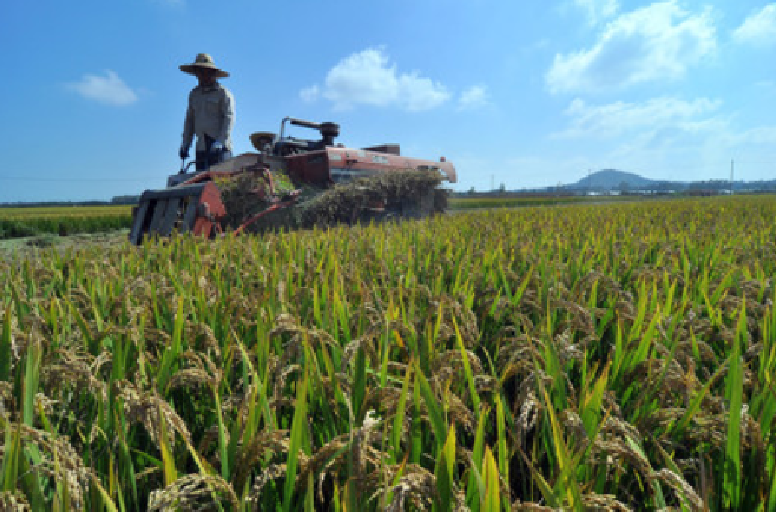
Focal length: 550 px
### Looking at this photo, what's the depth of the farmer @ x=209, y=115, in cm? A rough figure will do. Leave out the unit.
433

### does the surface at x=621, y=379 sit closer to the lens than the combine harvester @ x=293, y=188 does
Yes

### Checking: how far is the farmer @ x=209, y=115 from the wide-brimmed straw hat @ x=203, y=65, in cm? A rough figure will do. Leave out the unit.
38

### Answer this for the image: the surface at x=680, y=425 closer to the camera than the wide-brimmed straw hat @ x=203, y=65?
Yes

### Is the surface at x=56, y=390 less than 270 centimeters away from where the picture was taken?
Yes

